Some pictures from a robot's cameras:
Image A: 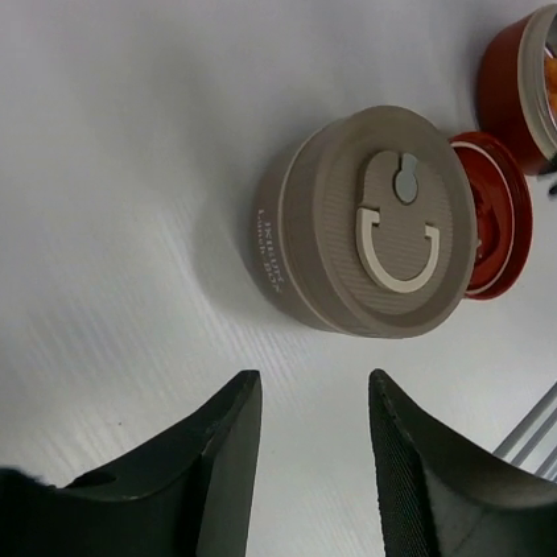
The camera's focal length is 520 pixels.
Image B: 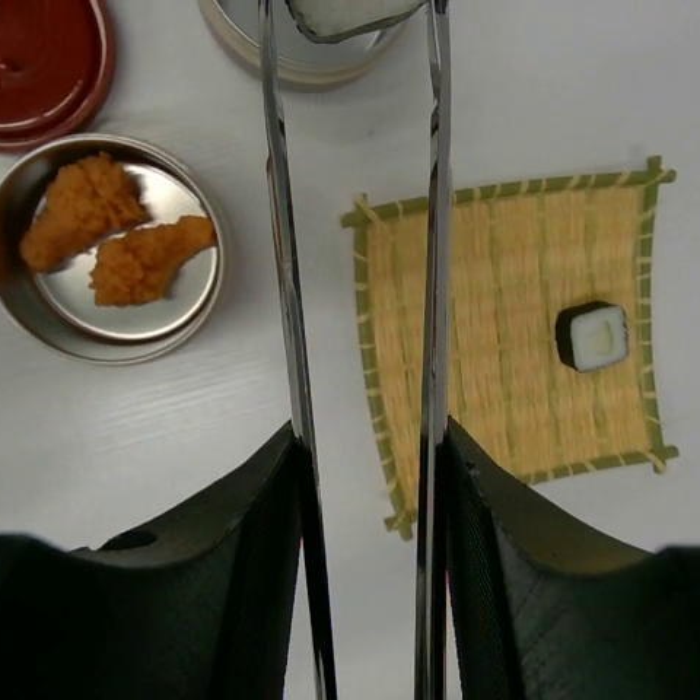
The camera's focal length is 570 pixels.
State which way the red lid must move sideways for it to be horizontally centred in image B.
right

